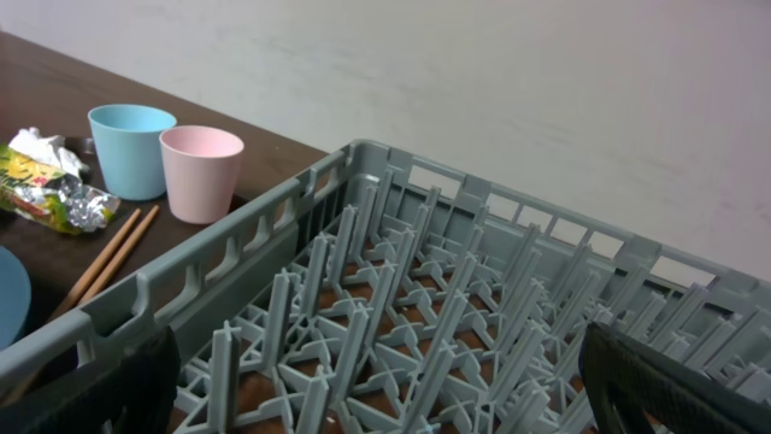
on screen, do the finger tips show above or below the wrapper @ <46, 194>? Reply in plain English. In the photo, the finger tips are below the wrapper @ <46, 194>.
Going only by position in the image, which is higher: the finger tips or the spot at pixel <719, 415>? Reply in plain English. The finger tips are higher in the image.
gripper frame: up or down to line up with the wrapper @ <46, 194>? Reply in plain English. For pointing at the wrapper @ <46, 194>, the required vertical shift in gripper coordinates is down.
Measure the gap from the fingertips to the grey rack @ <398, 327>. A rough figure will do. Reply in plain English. About 23 centimetres.
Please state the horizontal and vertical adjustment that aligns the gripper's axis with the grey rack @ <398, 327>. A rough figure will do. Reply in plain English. It's 1 centimetre right and 15 centimetres down in the gripper's frame.
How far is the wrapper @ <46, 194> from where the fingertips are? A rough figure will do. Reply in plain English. 35 centimetres, roughly.
